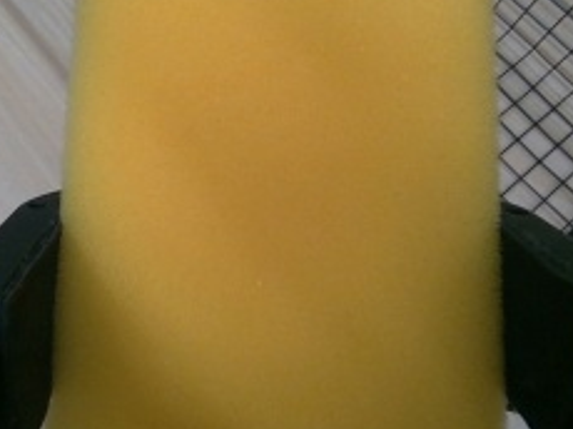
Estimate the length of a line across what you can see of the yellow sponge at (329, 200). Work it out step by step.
True size ≈ 6.4 cm
Opposite edges: (63, 200), (497, 200)
Apparent size = 497 - 63 = 434 px
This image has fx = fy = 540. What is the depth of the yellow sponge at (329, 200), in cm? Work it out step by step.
Distance from the camera = focal length · true size / apparent size = 540 · 6.4 / 434 = 8.0 cm
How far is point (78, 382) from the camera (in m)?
0.078
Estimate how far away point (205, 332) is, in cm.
7.6
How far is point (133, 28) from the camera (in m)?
0.080
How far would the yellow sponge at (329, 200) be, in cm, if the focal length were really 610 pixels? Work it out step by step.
Distance from the camera = focal length · true size / apparent size = 610 · 6.4 / 434 = 9.0 cm
